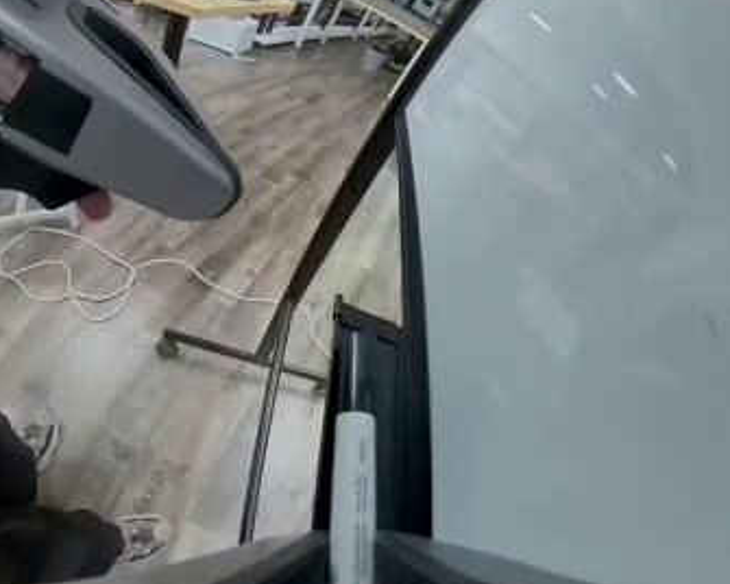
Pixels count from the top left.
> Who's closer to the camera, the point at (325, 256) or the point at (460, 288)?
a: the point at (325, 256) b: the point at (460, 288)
b
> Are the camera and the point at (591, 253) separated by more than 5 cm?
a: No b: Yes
b
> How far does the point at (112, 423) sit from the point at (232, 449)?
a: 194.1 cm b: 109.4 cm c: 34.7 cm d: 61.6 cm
c
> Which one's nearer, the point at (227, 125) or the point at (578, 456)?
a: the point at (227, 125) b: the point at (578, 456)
b
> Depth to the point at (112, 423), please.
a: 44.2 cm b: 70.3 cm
b
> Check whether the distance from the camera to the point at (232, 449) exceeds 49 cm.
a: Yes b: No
a
